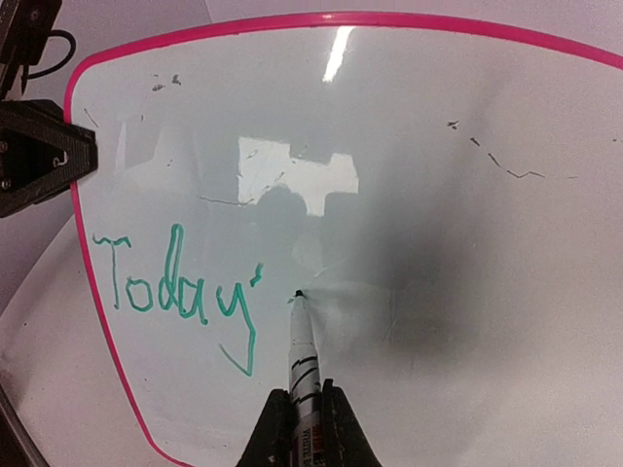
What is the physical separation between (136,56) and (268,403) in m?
0.148

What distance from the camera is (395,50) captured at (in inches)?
4.18

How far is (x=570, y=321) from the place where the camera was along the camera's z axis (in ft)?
0.419

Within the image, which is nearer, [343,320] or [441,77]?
[441,77]

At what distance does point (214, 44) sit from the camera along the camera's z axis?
4.60 inches

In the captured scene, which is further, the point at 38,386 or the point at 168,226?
the point at 38,386

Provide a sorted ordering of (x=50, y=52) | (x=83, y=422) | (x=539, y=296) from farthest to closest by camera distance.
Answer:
(x=50, y=52), (x=83, y=422), (x=539, y=296)

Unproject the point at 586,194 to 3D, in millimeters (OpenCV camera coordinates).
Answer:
(121, -18, 108)

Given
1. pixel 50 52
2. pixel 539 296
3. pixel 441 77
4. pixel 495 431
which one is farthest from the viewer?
pixel 50 52

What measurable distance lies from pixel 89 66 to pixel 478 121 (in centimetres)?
18.0

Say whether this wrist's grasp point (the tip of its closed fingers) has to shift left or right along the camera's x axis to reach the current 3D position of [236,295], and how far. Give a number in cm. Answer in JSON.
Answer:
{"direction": "left", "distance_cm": 3.5}

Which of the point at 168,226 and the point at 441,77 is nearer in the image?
the point at 441,77

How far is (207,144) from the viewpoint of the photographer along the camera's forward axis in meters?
0.133

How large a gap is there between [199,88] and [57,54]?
1.671 ft

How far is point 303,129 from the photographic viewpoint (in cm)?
12.4

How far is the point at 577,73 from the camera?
9.2 centimetres

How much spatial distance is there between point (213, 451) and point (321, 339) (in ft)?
0.485

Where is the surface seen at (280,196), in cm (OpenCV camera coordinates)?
(-1.0, -1.6, 13.5)

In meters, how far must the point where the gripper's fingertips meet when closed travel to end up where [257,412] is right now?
0.110

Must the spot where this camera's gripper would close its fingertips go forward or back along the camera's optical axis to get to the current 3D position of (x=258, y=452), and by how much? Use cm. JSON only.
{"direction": "back", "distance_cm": 3.2}

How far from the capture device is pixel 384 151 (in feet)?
0.396

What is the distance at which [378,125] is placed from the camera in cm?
11.8

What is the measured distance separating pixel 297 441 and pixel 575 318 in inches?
5.90

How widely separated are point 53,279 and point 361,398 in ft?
1.624

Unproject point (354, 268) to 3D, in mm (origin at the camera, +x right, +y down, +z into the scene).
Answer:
(21, 14, 139)

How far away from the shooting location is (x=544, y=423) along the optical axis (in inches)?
5.90

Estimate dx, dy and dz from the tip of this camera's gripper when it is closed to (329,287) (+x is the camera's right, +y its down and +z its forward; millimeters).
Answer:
(9, -29, 51)
